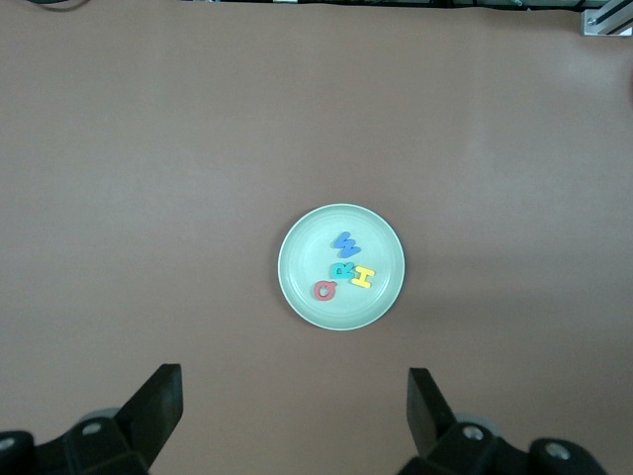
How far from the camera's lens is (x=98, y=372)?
614 millimetres

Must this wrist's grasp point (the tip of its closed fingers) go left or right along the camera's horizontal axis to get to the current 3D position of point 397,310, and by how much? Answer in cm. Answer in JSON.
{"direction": "right", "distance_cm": 13.8}

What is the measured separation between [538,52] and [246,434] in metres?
0.796

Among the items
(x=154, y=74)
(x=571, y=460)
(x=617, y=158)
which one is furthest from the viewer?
(x=617, y=158)

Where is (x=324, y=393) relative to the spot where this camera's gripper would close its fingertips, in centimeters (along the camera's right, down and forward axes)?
(1.9, 18.9, 47.0)

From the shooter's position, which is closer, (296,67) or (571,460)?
(571,460)

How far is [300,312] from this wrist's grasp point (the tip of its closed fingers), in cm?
44.1

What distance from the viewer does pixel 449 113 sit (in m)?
0.625

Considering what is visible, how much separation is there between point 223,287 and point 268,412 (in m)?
0.220

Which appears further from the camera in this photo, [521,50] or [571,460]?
[521,50]

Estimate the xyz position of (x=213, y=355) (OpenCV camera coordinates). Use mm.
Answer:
(-173, 186, 622)

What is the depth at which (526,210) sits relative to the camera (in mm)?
638

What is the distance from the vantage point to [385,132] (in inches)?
24.43

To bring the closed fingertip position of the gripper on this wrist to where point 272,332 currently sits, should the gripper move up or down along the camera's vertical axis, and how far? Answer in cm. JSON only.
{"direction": "down", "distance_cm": 8.7}

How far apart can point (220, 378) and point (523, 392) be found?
1.692 ft

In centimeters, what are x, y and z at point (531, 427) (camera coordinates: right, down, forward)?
(36.6, 32.2, 65.7)

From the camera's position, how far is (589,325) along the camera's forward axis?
0.654m

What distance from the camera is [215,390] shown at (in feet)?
2.051

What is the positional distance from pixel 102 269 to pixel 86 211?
9.5cm

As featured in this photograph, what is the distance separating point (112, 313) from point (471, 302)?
1.927 ft

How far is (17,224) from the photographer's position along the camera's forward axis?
597 mm

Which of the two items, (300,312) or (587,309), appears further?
(587,309)

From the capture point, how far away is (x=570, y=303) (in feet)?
2.132

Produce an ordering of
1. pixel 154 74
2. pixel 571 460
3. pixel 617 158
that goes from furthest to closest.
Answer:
pixel 617 158 > pixel 154 74 > pixel 571 460

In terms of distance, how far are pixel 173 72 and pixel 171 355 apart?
452 millimetres

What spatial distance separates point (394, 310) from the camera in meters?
0.634

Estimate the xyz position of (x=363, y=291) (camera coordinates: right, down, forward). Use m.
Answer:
(0.071, 0.081, 0.623)
